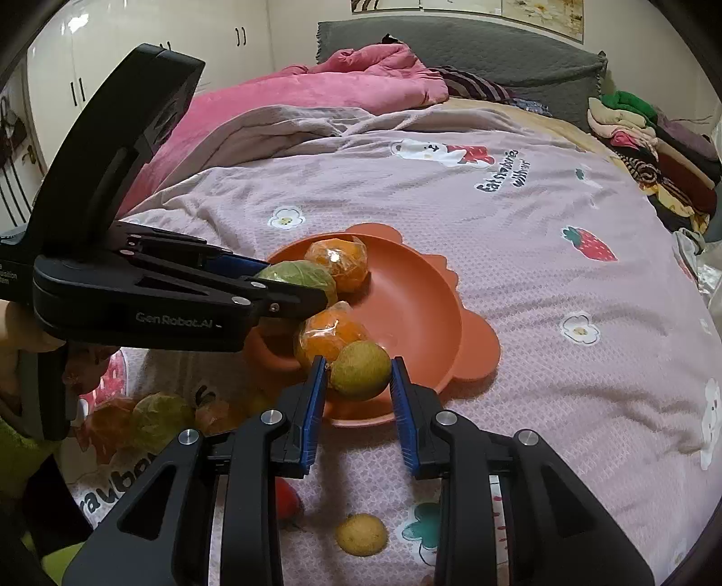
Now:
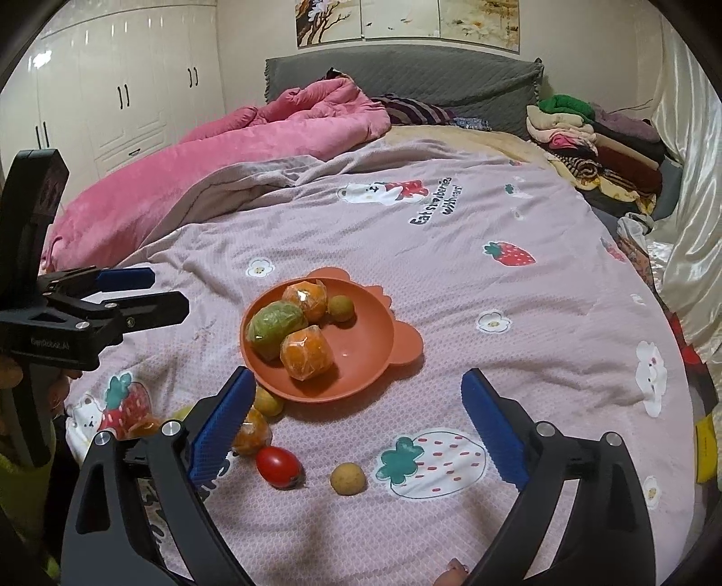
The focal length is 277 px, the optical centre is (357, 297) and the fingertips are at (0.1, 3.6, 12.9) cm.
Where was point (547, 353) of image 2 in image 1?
[637, 381]
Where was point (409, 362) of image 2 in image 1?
[481, 377]
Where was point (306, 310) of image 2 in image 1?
[338, 275]
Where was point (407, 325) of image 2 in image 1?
[479, 319]
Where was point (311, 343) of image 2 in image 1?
[346, 329]
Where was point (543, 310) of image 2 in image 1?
[628, 322]
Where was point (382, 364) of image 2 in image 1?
[441, 376]
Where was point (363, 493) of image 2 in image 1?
[380, 556]
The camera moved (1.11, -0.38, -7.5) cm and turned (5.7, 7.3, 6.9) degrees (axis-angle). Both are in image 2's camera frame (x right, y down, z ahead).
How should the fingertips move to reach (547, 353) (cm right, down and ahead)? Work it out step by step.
Same point in image 1: (637, 381)
Lens distortion: too large to triangulate
Depth ~ 20.2 cm
Right of the camera ~ 17.0 cm
Down from the camera ~ 5.0 cm
Offset = (right, down, depth) - fingertips = (17.0, 5.0, 20.2) - (0.1, 3.6, 12.9) = (16.9, 1.4, 7.3) cm
Would closing now pinch that exact spot? no
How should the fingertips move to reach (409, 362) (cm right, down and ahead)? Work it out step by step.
Same point in image 1: (481, 377)
Lens distortion: too large to triangulate
Depth ~ 20.5 cm
Right of the camera ~ 4.0 cm
Down from the camera ~ 5.0 cm
Offset = (right, down, depth) - fingertips = (4.0, 5.0, 20.5) - (0.1, 3.6, 12.9) = (3.9, 1.4, 7.6) cm
Would closing now pinch that exact spot? no
